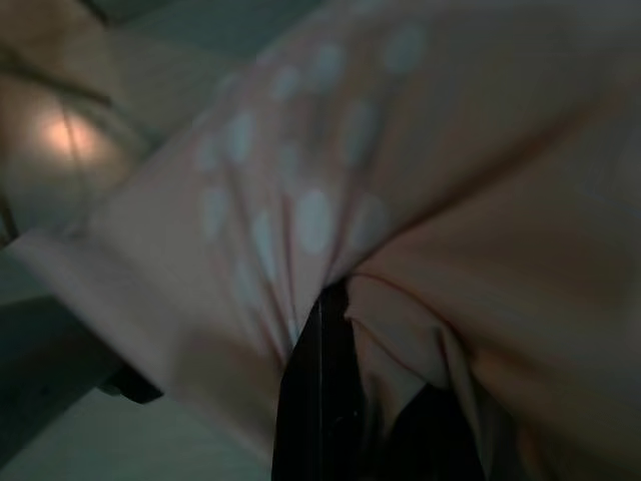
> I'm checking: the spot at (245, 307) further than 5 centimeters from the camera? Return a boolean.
true
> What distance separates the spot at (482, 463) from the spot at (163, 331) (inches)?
3.6 inches
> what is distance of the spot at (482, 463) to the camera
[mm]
64 millimeters
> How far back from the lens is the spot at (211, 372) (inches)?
4.2 inches
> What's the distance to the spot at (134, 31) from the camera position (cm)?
89.0 centimeters
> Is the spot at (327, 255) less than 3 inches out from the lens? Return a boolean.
false
